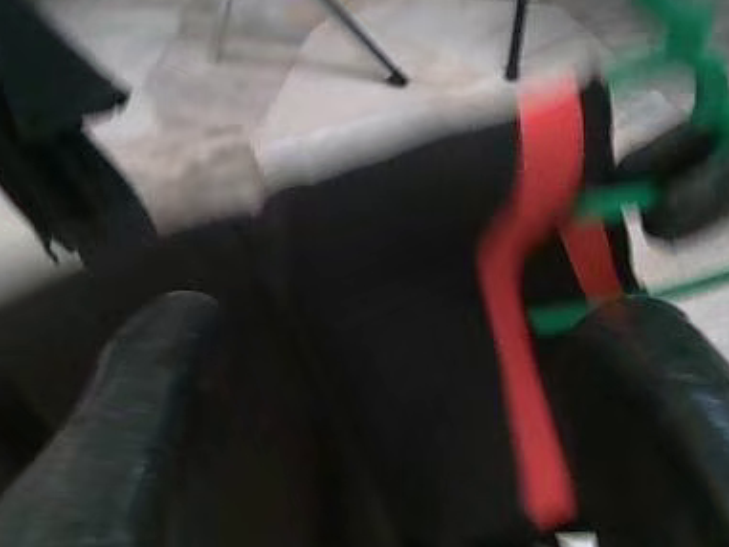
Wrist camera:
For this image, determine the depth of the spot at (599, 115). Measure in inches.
8.0 inches.
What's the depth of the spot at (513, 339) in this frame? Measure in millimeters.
212 millimeters.
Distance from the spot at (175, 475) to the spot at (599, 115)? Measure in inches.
6.7 inches.
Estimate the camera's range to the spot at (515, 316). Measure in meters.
0.189 meters.
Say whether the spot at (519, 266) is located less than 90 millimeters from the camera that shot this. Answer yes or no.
No.
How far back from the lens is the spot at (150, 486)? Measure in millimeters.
61 millimeters.
